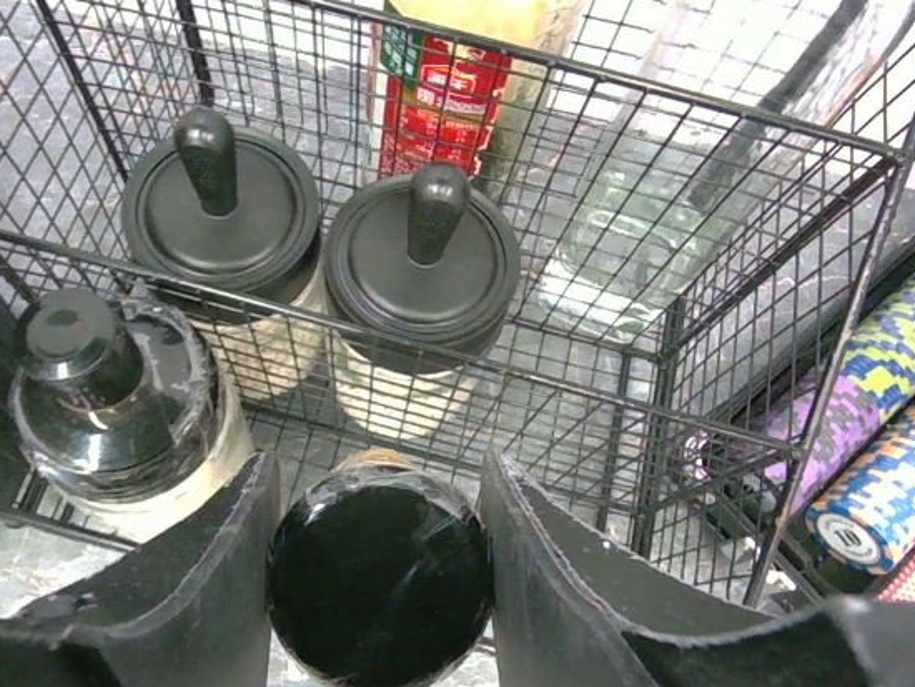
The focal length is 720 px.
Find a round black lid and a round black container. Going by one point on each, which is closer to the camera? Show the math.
Round black lid: pixel (421, 242), depth ~ 20.6 cm
Round black container: pixel (381, 556), depth ~ 12.5 cm
Depths: 12.5 < 20.6
Closer to the camera: round black container
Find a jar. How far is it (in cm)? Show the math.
Position in the image: (122, 403)
Opposite edges: (35, 469), (202, 339)
Apparent size = sqrt((202 - 35)**2 + (469 - 339)**2) = 212 px
Physical size ~ 5.7 cm
Depth = focal length * physical size / apparent size = 720 * 5.7 / 212 = 19.4 cm
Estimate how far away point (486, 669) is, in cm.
32.0
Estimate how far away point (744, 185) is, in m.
0.215
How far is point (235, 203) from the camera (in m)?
0.220
